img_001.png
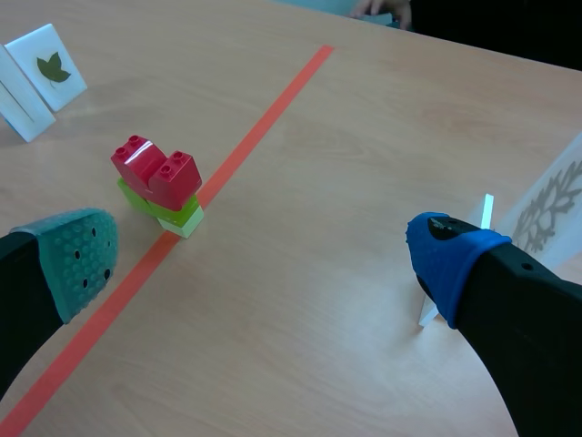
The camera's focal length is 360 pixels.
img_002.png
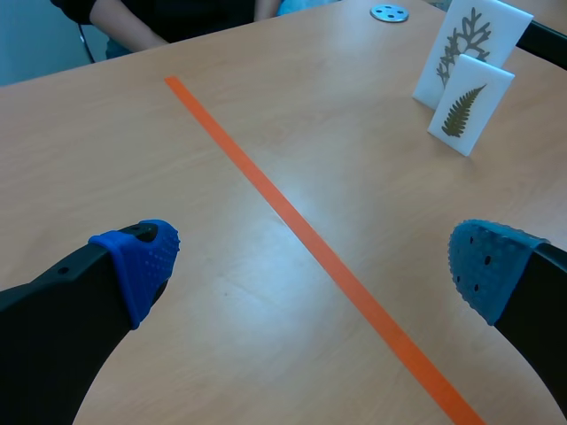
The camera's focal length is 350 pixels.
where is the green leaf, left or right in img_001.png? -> Left
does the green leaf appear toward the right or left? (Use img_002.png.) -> Right
